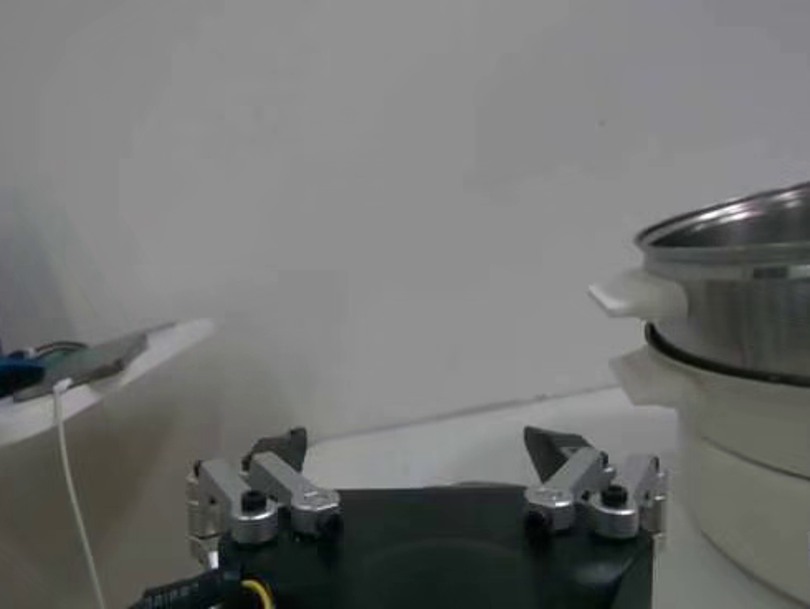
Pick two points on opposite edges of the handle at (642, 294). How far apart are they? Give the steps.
True span ≈ 5.9 cm
Endpoints: (590, 294), (685, 294)
Span in pixels = 685 − 590 = 95 px
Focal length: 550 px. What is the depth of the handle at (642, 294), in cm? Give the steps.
Distance from the camera = focal length × true span ÷ span in pixels = 550 × 5.9 ÷ 95 = 34.2 cm
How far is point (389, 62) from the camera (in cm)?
66.6
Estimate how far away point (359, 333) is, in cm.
74.0
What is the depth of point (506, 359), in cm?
71.5
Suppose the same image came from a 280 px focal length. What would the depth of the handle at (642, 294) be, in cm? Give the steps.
Distance from the camera = focal length × true span ÷ span in pixels = 280 × 5.9 ÷ 95 = 17.4 cm
